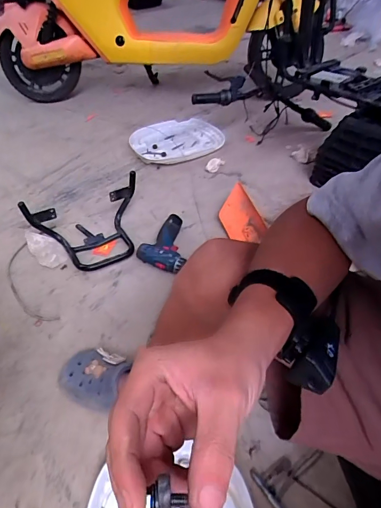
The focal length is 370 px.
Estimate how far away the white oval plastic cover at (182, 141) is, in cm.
149.9
